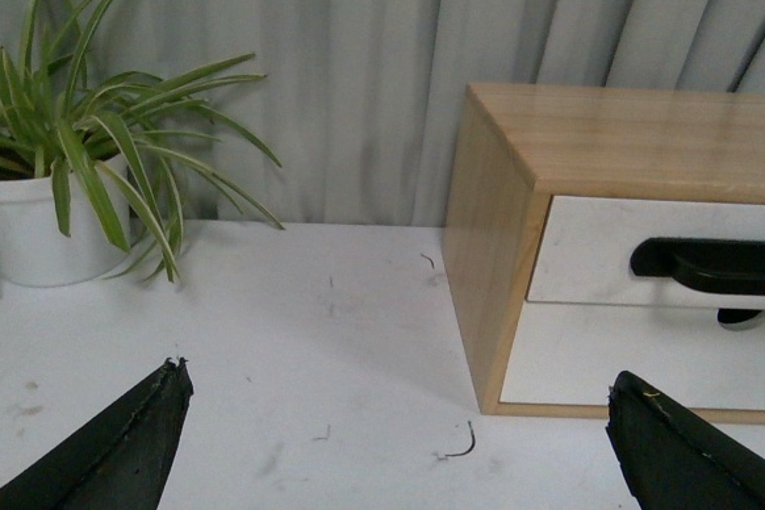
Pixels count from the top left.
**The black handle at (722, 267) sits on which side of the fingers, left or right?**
Right.

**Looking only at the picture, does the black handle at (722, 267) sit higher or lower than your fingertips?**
Higher.

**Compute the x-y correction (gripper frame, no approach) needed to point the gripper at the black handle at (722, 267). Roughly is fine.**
Right 23 centimeters and down 10 centimeters.

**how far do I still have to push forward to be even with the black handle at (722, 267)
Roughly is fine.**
20 centimeters.

